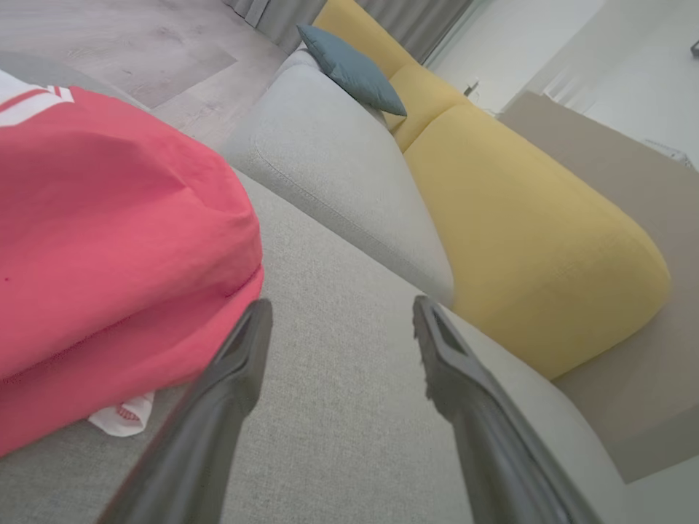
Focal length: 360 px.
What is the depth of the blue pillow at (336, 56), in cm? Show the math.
True span ≈ 64.8 cm
Endpoints: (298, 25), (406, 115)
Apparent span = √((406 − 298)² + (115 − 25)²) = 141 px
Distance from the camera = focal length × true span ÷ apparent span = 360 × 64.8 ÷ 141 = 165.4 cm
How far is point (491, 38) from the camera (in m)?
2.288
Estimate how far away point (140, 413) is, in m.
0.170
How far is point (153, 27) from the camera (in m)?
1.563
